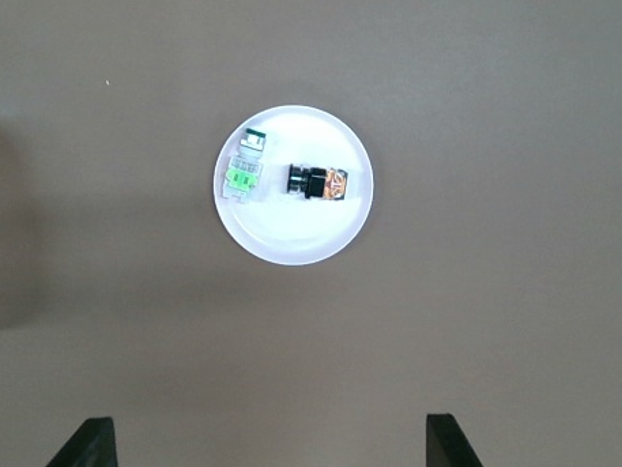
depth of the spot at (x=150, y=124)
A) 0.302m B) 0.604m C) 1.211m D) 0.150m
B

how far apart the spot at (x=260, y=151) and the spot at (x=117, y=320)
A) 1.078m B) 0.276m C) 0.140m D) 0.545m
B

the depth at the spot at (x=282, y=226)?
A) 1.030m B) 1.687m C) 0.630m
C

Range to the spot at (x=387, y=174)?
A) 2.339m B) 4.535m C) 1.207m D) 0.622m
D

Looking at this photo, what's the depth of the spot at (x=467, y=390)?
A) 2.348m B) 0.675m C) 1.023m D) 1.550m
B

